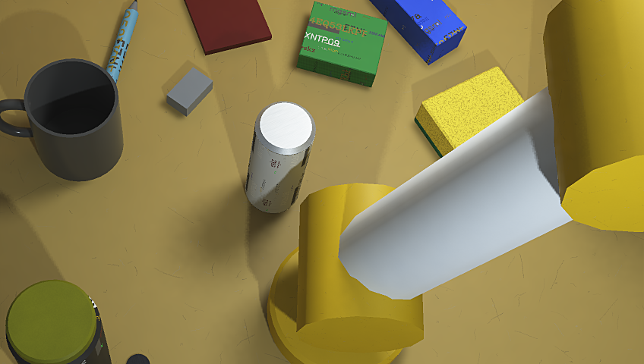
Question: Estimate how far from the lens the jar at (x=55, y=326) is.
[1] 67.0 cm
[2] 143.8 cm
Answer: [1] 67.0 cm

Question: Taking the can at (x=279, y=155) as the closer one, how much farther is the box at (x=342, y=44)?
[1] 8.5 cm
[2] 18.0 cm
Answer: [2] 18.0 cm

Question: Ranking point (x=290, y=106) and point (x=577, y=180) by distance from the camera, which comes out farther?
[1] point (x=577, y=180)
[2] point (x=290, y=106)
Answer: [2] point (x=290, y=106)

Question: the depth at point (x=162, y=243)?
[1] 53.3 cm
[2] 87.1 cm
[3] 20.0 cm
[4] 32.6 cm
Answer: [2] 87.1 cm

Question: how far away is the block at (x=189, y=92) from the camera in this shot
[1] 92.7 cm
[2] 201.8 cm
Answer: [1] 92.7 cm

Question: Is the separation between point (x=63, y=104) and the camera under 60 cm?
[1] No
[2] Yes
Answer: [1] No

